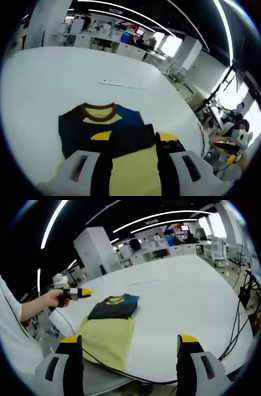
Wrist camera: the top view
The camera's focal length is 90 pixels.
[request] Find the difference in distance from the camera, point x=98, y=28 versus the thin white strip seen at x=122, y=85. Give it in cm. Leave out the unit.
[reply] 302.4
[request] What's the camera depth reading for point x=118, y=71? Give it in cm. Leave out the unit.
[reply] 60.8
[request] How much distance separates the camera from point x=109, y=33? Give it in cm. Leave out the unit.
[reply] 169.6
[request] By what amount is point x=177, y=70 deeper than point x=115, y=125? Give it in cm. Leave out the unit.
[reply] 295.9
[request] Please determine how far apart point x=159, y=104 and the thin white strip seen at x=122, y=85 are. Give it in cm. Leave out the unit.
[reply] 24.4
